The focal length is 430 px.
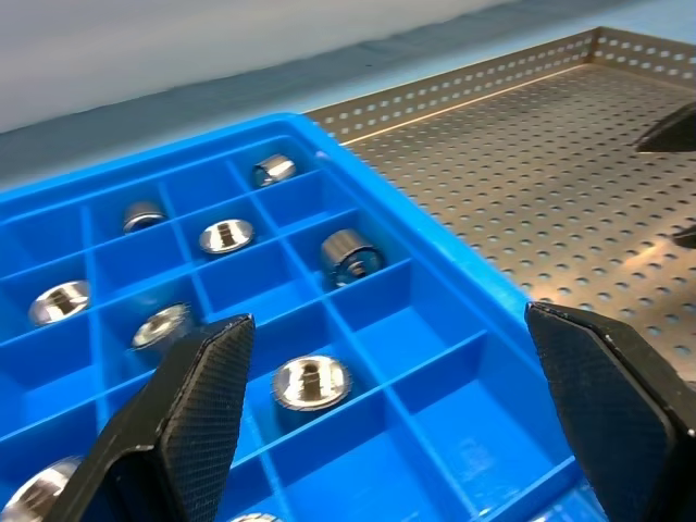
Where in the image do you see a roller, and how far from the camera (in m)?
(311, 382), 0.185 m

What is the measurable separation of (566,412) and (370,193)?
6.94 inches

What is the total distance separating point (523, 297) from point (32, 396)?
253 millimetres

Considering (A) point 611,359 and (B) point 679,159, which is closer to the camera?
(A) point 611,359

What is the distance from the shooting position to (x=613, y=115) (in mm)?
416

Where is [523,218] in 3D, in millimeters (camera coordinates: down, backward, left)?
(-37, -311, -129)

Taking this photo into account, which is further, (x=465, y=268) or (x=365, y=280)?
(x=365, y=280)

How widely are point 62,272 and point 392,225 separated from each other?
20.1cm

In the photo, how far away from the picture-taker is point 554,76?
50.2 cm

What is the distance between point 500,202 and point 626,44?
1.063 ft

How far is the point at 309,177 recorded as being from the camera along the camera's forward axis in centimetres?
29.9

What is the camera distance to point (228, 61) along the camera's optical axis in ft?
1.950

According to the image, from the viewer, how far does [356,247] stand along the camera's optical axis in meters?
0.234

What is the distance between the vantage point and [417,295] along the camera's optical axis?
23.0 cm

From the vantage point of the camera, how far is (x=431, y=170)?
373 millimetres

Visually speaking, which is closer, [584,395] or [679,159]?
[584,395]

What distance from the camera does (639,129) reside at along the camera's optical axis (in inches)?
15.30

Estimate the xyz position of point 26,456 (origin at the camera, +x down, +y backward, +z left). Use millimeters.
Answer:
(80, -181, 137)
